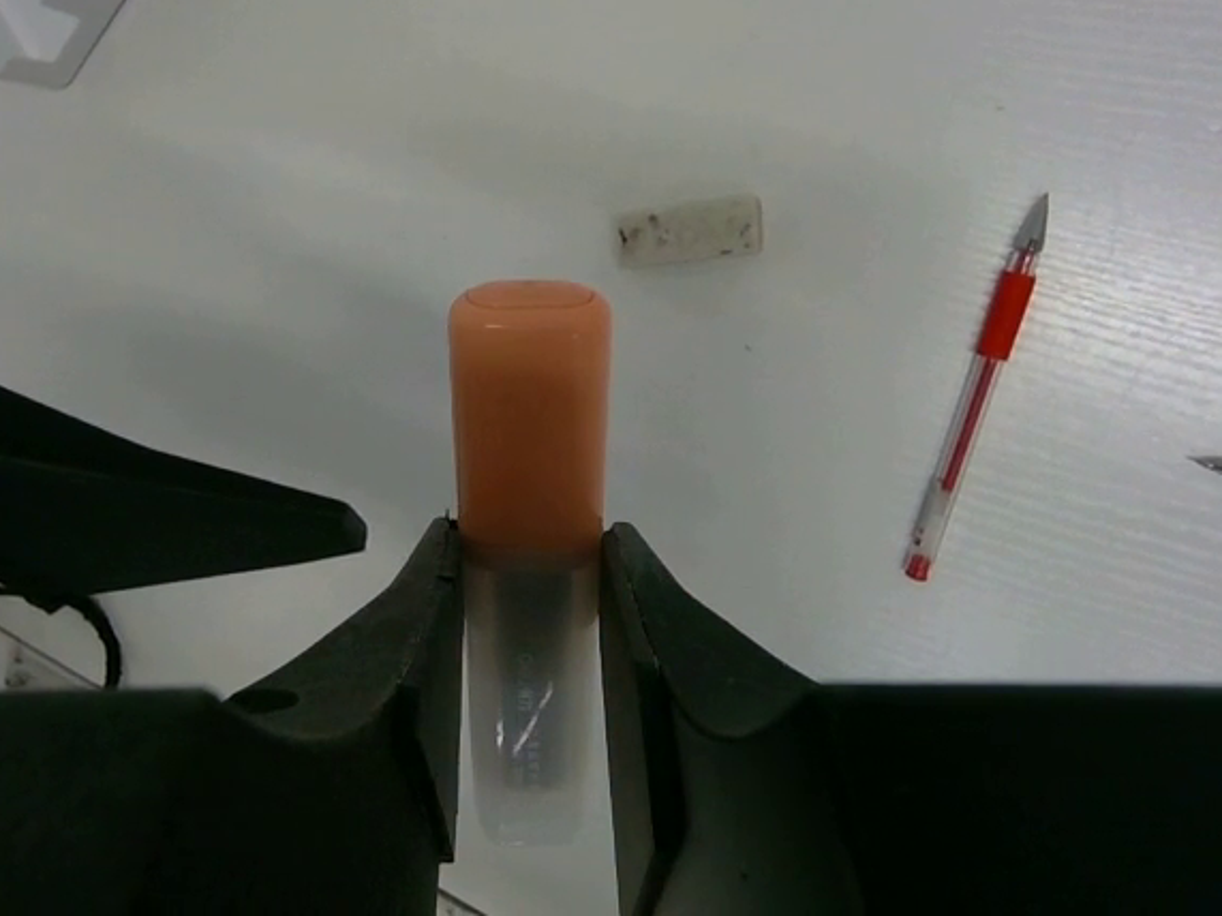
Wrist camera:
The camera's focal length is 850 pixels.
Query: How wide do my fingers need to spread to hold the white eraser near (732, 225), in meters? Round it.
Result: That'd be about 0.02 meters.
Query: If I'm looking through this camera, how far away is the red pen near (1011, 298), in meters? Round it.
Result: Around 0.28 meters.
